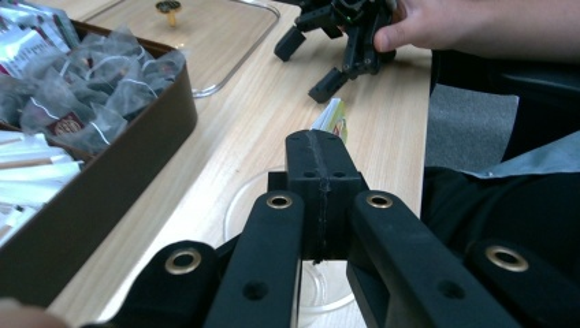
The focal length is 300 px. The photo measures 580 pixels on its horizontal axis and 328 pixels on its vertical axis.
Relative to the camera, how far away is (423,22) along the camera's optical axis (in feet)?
0.95

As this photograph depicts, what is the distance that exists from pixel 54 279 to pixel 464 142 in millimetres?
1313

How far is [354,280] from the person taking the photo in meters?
0.08

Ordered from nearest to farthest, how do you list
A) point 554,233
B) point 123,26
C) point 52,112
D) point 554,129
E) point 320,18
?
point 52,112 < point 554,233 < point 123,26 < point 320,18 < point 554,129

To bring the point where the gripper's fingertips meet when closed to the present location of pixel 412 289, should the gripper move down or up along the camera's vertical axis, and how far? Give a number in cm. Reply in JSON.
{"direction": "down", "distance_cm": 2.0}

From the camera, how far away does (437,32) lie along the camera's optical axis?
0.30 m

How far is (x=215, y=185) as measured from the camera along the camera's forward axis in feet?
0.84

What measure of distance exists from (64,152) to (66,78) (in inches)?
3.48

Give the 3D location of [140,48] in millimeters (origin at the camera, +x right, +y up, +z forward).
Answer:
(-134, 104, 264)

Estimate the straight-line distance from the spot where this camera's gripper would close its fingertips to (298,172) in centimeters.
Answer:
1.9

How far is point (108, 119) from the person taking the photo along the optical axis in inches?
8.49

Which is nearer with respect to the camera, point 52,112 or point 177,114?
point 52,112

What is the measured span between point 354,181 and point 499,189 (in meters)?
0.29

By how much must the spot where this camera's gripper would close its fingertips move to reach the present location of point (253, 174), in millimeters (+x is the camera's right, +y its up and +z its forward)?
(-42, -7, 154)

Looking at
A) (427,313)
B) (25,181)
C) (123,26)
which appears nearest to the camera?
(427,313)

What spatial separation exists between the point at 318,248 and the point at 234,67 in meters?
0.32

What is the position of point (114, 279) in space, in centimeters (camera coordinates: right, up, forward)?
(-12.1, -7.9, 20.2)

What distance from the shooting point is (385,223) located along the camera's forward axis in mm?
71

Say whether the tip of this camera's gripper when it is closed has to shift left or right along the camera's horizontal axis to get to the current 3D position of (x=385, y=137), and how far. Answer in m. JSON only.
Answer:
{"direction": "right", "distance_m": 0.088}

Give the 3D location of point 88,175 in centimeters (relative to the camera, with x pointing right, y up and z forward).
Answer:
(-12.8, -0.7, 18.7)

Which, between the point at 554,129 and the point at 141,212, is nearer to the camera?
the point at 141,212

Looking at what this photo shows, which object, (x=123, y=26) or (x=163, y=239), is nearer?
(x=163, y=239)

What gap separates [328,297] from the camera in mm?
204

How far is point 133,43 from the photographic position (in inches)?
10.29

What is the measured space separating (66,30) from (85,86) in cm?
10.3

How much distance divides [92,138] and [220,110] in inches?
5.29

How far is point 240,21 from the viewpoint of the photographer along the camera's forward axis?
17.30 inches
